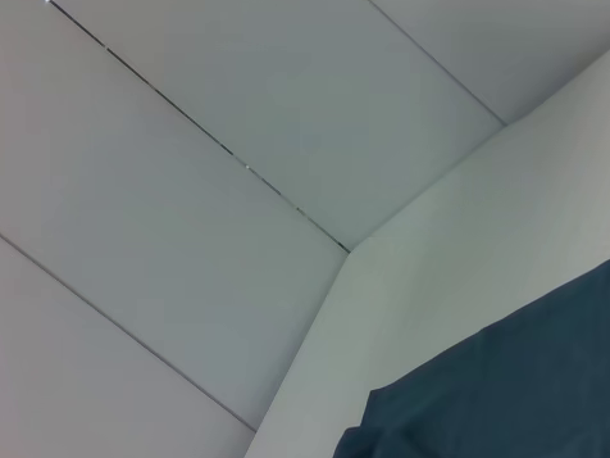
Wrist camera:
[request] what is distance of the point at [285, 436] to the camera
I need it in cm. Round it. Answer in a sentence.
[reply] The distance between the lens and the point at [285, 436] is 101 centimetres.
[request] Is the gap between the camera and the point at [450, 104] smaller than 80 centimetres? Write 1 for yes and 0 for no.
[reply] 0
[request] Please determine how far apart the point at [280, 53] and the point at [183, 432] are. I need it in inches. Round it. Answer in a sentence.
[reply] The direct distance between the point at [280, 53] and the point at [183, 432] works out to 23 inches.
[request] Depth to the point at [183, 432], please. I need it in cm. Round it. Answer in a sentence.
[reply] From the viewpoint of this photo, the point at [183, 432] is 110 centimetres away.
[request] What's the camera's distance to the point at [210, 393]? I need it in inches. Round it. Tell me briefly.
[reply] The point at [210, 393] is at a depth of 45 inches.
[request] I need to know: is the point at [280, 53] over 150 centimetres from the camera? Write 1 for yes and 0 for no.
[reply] 0
